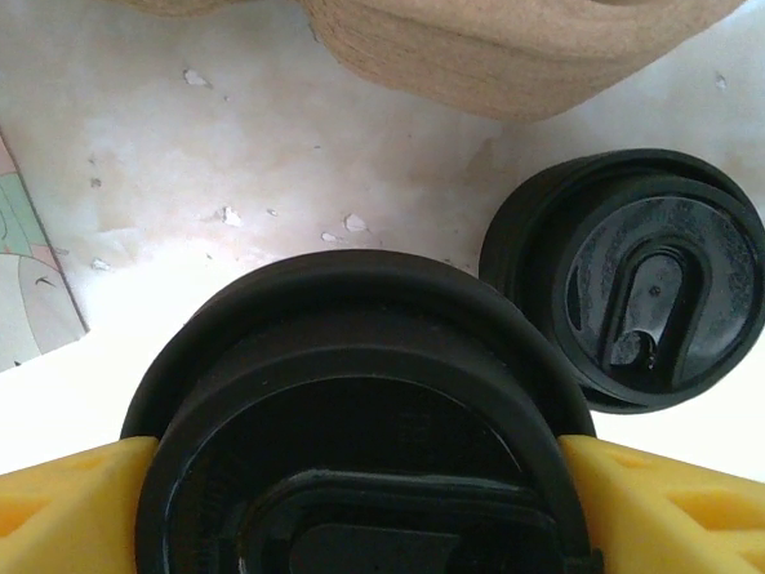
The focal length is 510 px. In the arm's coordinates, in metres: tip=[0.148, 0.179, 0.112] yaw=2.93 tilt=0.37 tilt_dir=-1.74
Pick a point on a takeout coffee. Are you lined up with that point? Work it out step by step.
Takeout coffee: pixel (355, 382)
Spot straight below the gripper: (358, 461)
Offset right in the image ~ 0.000 m
Offset up in the image ~ 0.020 m
Image right, in the arm's axes = (cos(yaw), sin(yaw)) = (cos(2.93), sin(2.93)) = (-0.978, 0.210)
Image up, in the arm's axes = (-sin(yaw), cos(yaw)) = (-0.210, -0.978)
Move = offset right * image right + offset up * image up = 0.000 * (-0.978, 0.210) + 0.020 * (-0.210, -0.978) = (-0.004, -0.020) m
Goal = tip + move = (0.148, 0.179) + (-0.004, -0.020) = (0.144, 0.159) m
Length of the move = sqrt((-0.004)**2 + (-0.020)**2) = 0.02040 m
Lined up (within 0.02 m)? 0.02040 >= 0.02, so no
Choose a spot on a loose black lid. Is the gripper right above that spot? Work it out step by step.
Loose black lid: pixel (632, 296)
Spot straight below the gripper: (358, 461)
Offset right in the image ~ 0.084 m
Offset up in the image ~ 0.022 m
Image right, in the arm's axes = (cos(yaw), sin(yaw)) = (cos(2.93), sin(2.93)) = (-0.978, 0.210)
Image up, in the arm's axes = (-sin(yaw), cos(yaw)) = (-0.210, -0.978)
Move = offset right * image right + offset up * image up = 0.084 * (-0.978, 0.210) + 0.022 * (-0.210, -0.978) = (-0.087, -0.004) m
Goal = tip + move = (0.148, 0.179) + (-0.087, -0.004) = (0.061, 0.175) m
Length of the move = sqrt((-0.087)**2 + (-0.004)**2) = 0.087 m
Lined up (within 0.02 m)? 0.087 >= 0.02, so no
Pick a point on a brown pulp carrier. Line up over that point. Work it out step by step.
Brown pulp carrier: pixel (484, 21)
Spot straight below the gripper: (358, 461)
Offset right in the image ~ 0.024 m
Offset up in the image ~ 0.082 m
Image right, in the arm's axes = (cos(yaw), sin(yaw)) = (cos(2.93), sin(2.93)) = (-0.978, 0.210)
Image up, in the arm's axes = (-sin(yaw), cos(yaw)) = (-0.210, -0.978)
Move = offset right * image right + offset up * image up = 0.024 * (-0.978, 0.210) + 0.082 * (-0.210, -0.978) = (-0.041, -0.075) m
Goal = tip + move = (0.148, 0.179) + (-0.041, -0.075) = (0.107, 0.104) m
Length of the move = sqrt((-0.041)**2 + (-0.075)**2) = 0.085 m
Already lined up (within 0.02 m)? 0.085 >= 0.02, so no
